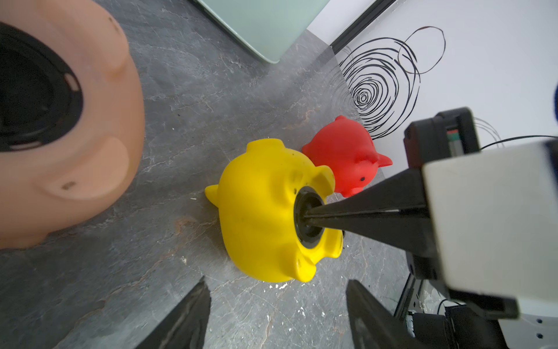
Using the gripper's own axes, the move from the fingertips to the pink pig located at (90, 136) is 7.7 centimeters to the left, 6.6 centimeters up and 1.6 centimeters forward.
Using the gripper's own axes, the move from the fingertips to the yellow pig located at (260, 211) is 1.2 centimeters to the left, 0.6 centimeters up and 4.9 centimeters forward.
Counting only the direction the gripper points, the red pig located at (341, 154) is ahead of the jaw tips by 21.0 centimeters.
The lateral shift required before the jaws line up with the red pig located at (341, 154) is 9.5 centimeters to the right.
